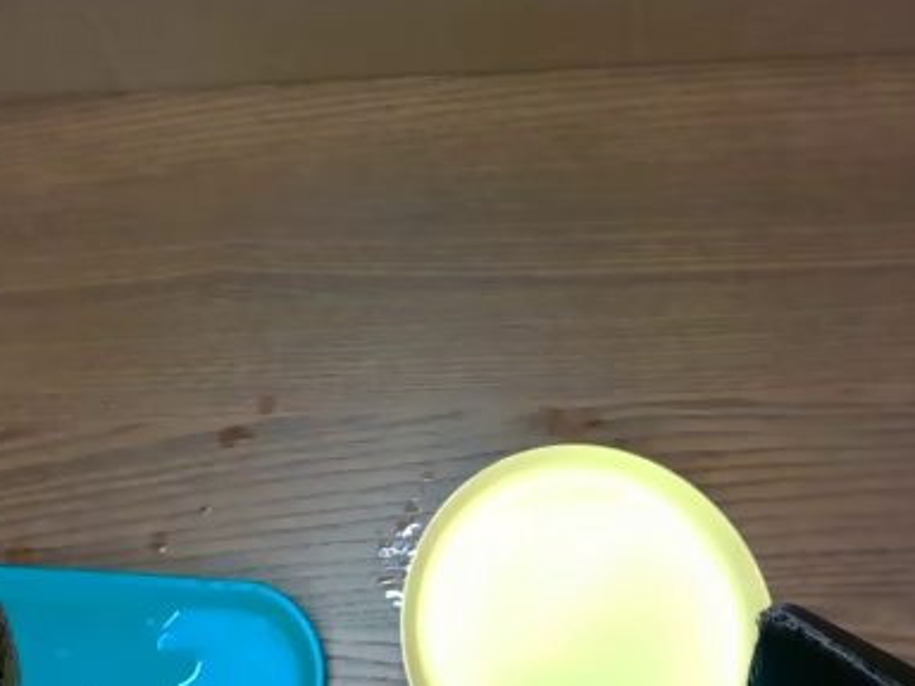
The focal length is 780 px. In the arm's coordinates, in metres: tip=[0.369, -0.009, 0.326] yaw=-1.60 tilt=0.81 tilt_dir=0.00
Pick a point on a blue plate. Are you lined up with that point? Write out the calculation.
Blue plate: pixel (172, 663)
Where the gripper would land if lowered straight down: (401, 667)
Offset right in the picture ≈ -0.122 m
Offset up in the picture ≈ 0.000 m
Picture right, in the arm's axes = (cos(yaw), sin(yaw)) = (cos(-1.60), sin(-1.60)) = (-0.029, -1.000)
Picture up, in the arm's axes = (-sin(yaw), cos(yaw)) = (1.000, -0.029)
Move = offset right × picture right + offset up × picture up = -0.122 × (-0.029, -1.000) + 0.000 × (1.000, -0.029) = (0.004, 0.122) m
Goal = tip + move = (0.369, -0.009) + (0.004, 0.122) = (0.373, 0.113) m
Distance to move = √(0.004² + 0.122²) = 0.122 m
Lined up (within 0.02 m)? 0.122 ≥ 0.02, so no
